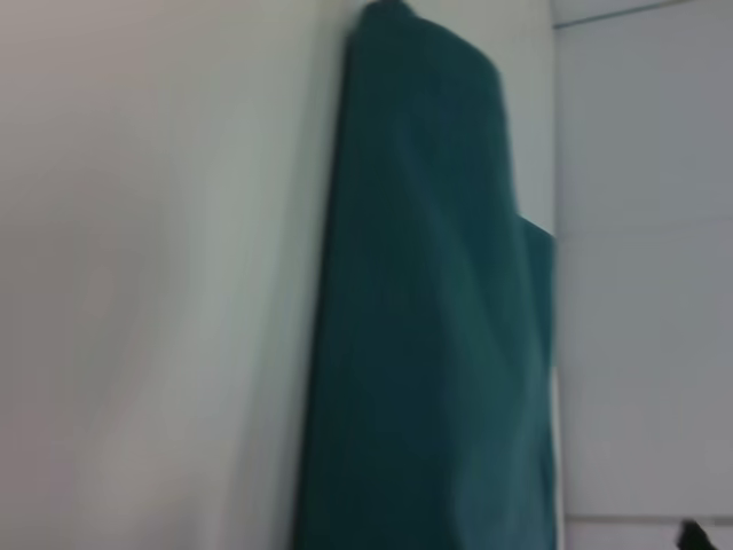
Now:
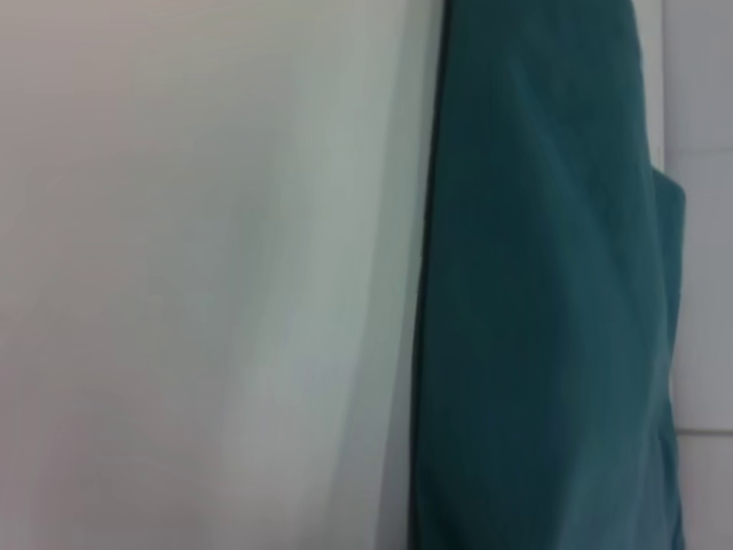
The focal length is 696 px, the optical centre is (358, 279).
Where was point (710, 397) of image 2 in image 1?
[599, 474]
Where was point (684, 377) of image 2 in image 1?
[573, 454]
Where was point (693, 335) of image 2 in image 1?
[581, 410]
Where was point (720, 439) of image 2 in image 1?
[611, 519]
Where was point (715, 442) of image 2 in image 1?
[605, 522]
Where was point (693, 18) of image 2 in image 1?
[573, 102]
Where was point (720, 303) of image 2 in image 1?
[605, 378]
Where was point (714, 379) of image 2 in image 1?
[602, 456]
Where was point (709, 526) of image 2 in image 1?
out of view
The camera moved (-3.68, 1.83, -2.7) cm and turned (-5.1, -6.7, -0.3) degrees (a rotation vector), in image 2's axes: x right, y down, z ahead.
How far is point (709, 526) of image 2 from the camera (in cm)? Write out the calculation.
Match in image 1: out of view, so can't triangulate
Estimated depth ≈ 74.9 cm
